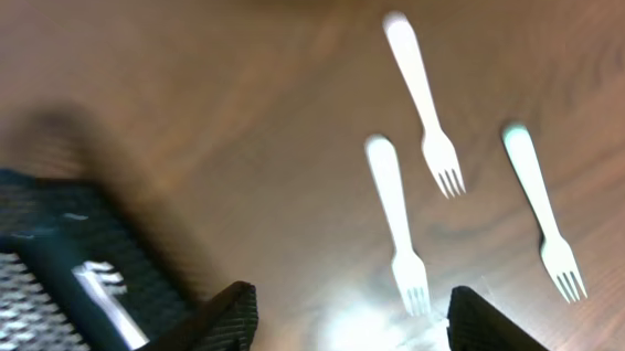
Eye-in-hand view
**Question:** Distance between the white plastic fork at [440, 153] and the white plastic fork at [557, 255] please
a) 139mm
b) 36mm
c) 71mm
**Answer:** a) 139mm

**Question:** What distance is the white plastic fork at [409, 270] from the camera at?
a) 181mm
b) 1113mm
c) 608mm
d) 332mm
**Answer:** d) 332mm

